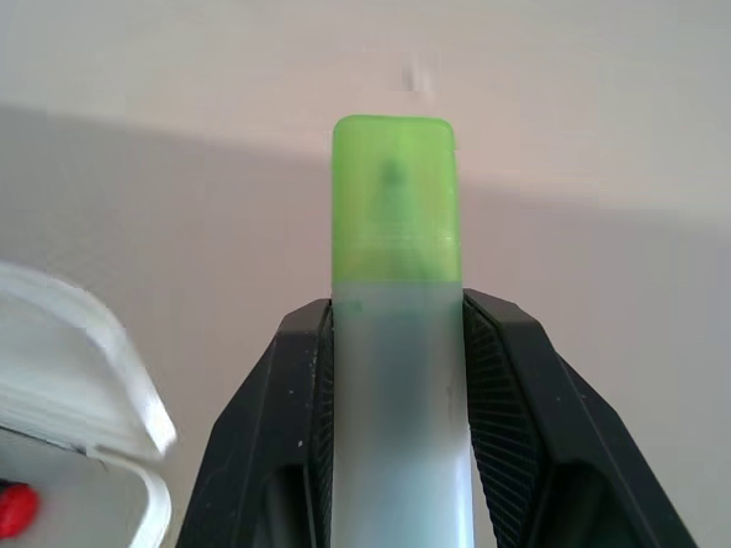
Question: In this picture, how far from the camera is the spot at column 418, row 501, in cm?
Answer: 8.5 cm

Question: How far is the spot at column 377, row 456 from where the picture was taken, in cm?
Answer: 8.6 cm

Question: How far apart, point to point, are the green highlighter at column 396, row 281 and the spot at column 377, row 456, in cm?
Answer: 3.1 cm

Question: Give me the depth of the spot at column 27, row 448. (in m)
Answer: 0.187 m

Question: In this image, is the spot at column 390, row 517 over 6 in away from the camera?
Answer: no

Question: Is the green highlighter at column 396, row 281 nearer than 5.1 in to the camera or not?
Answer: yes

